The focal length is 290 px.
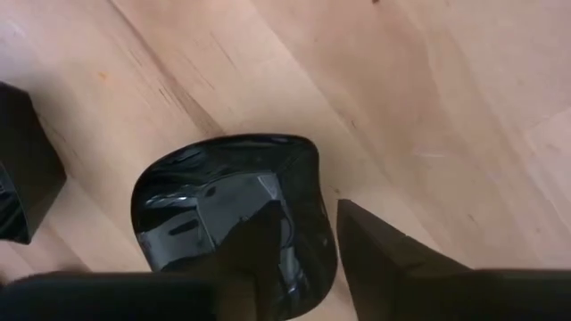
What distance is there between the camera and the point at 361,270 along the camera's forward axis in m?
0.081

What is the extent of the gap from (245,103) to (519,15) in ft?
0.322

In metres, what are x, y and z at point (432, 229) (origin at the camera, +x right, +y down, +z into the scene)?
(0.061, 0.027, 0.118)

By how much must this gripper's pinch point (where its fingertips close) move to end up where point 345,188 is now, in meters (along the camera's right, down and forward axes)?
(0.016, -0.007, 0.013)

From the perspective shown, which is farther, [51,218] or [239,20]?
[51,218]

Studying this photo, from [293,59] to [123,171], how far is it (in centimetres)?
10.6

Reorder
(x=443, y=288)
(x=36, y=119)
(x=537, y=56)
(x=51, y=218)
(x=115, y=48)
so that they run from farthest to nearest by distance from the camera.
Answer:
(x=51, y=218)
(x=36, y=119)
(x=115, y=48)
(x=537, y=56)
(x=443, y=288)

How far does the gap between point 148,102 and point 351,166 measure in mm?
97

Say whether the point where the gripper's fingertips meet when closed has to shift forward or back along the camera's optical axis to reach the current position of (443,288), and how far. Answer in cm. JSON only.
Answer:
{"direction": "back", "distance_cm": 6.1}

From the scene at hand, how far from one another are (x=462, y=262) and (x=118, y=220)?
0.569 ft

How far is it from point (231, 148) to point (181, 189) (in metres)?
0.025

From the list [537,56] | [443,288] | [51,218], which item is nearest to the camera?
[443,288]

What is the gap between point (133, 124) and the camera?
0.460 ft

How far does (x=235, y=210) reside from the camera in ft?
0.343

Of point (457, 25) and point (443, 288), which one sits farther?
point (457, 25)

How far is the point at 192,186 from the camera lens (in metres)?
0.104

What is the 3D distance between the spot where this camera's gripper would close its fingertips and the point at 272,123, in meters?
0.040

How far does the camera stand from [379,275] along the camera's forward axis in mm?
71

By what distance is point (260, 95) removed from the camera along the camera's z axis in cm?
12.0

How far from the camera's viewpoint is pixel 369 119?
0.111m

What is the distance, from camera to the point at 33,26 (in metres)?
0.138

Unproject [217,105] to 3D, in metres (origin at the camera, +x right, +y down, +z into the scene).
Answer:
(-0.029, -0.025, 0.126)

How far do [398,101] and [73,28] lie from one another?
0.484ft

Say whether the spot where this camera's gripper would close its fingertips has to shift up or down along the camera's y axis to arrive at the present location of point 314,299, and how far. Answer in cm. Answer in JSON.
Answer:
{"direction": "down", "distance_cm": 3.3}

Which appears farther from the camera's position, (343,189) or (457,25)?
(343,189)

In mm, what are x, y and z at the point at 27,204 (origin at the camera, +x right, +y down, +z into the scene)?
(-116, 19, 130)

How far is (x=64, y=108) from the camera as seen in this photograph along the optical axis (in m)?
0.148
